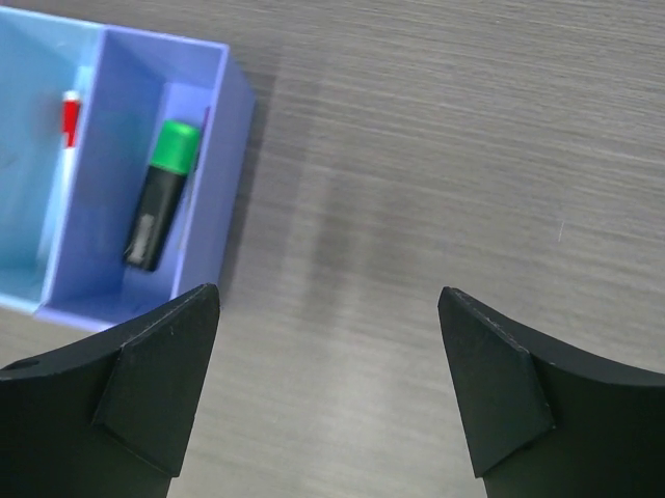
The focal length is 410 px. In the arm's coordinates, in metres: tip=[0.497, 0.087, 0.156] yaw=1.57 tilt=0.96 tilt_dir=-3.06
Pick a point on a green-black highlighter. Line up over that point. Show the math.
Green-black highlighter: at (174, 156)
Where the gripper would land: (352, 291)
Error right in the image ≈ -0.118 m
Error up in the image ≈ 0.091 m
Image right, in the arm's axes = (cos(yaw), sin(yaw)) = (cos(1.57), sin(1.57)) = (0.001, 1.000)
Image up, in the arm's axes = (-sin(yaw), cos(yaw)) = (-1.000, 0.001)
Move = error right × image right + error up × image up = -0.118 × (0.001, 1.000) + 0.091 × (-1.000, 0.001) = (-0.091, -0.118) m
Goal = tip + move = (0.497, 0.087) + (-0.091, -0.118) = (0.406, -0.031) m
Length of the move = √((-0.091)² + (-0.118)²) = 0.149 m
Lined up already (within 0.02 m)? 0.149 ≥ 0.02, so no
